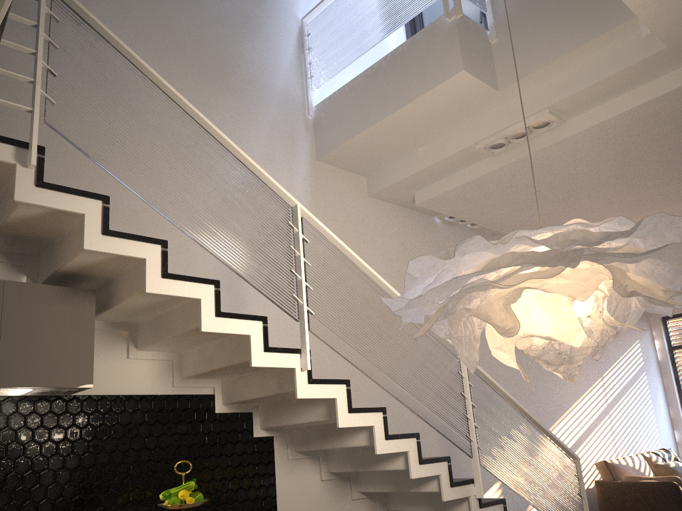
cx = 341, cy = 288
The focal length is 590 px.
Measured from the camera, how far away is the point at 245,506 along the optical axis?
152 inches

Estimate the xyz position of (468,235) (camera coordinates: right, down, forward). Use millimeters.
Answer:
(1414, -585, 6538)

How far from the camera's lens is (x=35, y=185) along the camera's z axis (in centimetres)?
258

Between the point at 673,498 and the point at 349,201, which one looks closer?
the point at 349,201

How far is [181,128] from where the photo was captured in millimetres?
3118

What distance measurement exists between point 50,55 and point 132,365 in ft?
5.85

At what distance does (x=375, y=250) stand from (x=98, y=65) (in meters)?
3.03

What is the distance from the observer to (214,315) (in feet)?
9.97

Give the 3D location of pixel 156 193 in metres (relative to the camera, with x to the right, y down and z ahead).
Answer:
(-0.92, -0.47, 2.92)

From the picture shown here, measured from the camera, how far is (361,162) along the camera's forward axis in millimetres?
5261

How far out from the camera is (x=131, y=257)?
298 centimetres

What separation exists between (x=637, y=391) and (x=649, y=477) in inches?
97.4

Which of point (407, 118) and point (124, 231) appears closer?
point (124, 231)

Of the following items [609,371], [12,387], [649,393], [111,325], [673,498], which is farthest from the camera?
[649,393]

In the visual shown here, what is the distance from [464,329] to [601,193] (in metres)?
4.15

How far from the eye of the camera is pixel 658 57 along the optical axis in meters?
3.76

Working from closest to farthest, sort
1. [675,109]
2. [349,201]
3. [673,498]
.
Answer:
[675,109], [349,201], [673,498]

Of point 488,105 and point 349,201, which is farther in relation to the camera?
point 349,201

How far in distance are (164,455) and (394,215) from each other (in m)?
3.17

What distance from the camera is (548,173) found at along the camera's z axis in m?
5.05

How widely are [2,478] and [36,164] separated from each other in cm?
161

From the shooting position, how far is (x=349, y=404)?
350 cm

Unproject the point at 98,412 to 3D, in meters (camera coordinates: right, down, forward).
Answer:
(-1.39, 0.71, 3.39)
